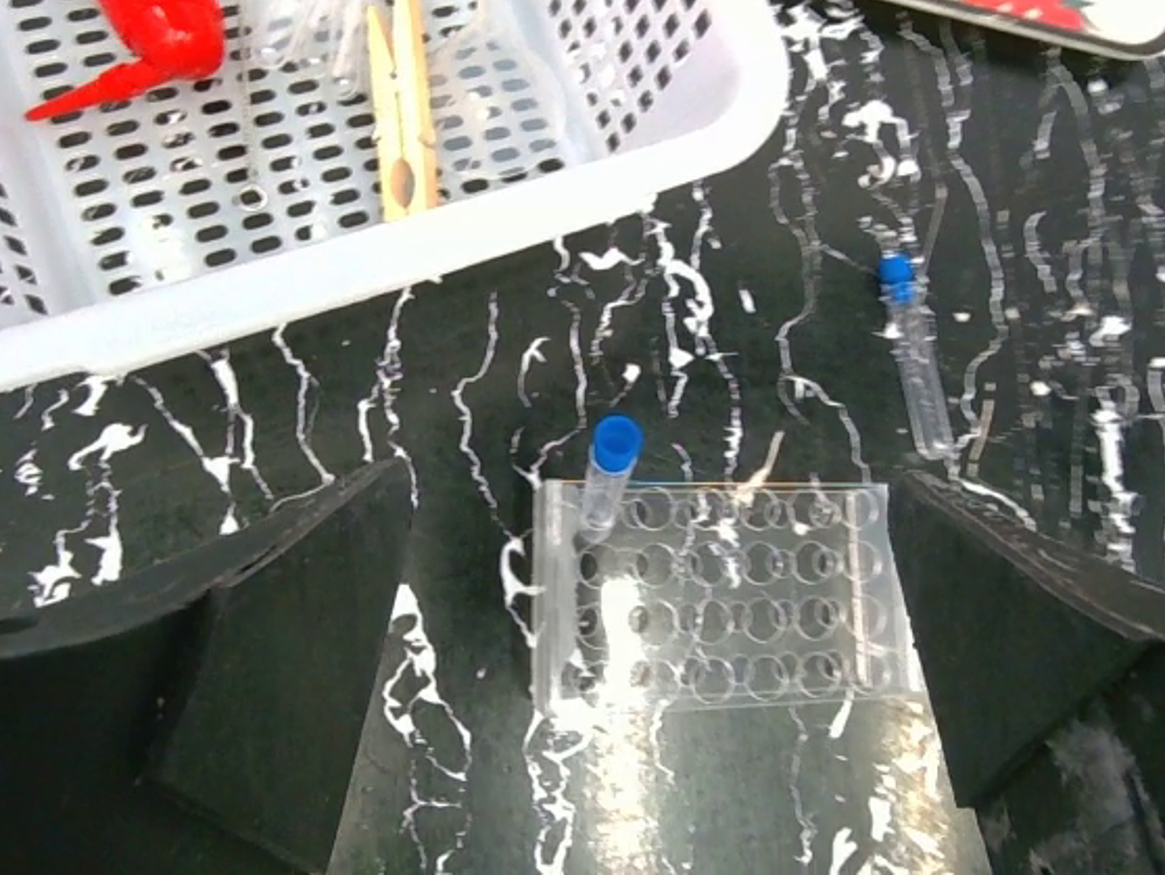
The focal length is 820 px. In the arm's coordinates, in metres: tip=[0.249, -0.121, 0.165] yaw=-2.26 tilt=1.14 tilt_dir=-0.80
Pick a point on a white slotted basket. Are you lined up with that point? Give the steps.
White slotted basket: at (130, 259)
Going straight down, the gripper lands at: (558, 538)
Offset right in the picture: about -0.152 m
Offset up in the picture: about 0.091 m
Picture right, in the arm's axes = (cos(yaw), sin(yaw)) = (cos(-2.26), sin(-2.26)) = (-0.636, -0.772)
Picture up, in the arm's axes = (-sin(yaw), cos(yaw)) = (0.772, -0.636)
Move = offset right * picture right + offset up * picture up = -0.152 * (-0.636, -0.772) + 0.091 * (0.772, -0.636) = (0.167, 0.059) m
New position = tip + move = (0.249, -0.121) + (0.167, 0.059) = (0.416, -0.062) m
Distance to move = sqrt(0.167^2 + 0.059^2) = 0.177 m
Lined up (within 0.02 m)? 0.177 >= 0.02, so no
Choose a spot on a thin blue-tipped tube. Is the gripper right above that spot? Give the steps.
Thin blue-tipped tube: at (928, 414)
Going straight down, the gripper lands at: (558, 538)
Offset right in the picture: about 0.157 m
Offset up in the picture: about 0.057 m
Picture right, in the arm's axes = (cos(yaw), sin(yaw)) = (cos(-2.26), sin(-2.26)) = (-0.636, -0.772)
Picture up, in the arm's axes = (-sin(yaw), cos(yaw)) = (0.772, -0.636)
Move = offset right * picture right + offset up * picture up = 0.157 * (-0.636, -0.772) + 0.057 * (0.772, -0.636) = (-0.056, -0.157) m
New position = tip + move = (0.249, -0.121) + (-0.056, -0.157) = (0.193, -0.278) m
Distance to move = sqrt((-0.056)^2 + (-0.157)^2) = 0.167 m
Lined up (within 0.02 m)? 0.167 >= 0.02, so no
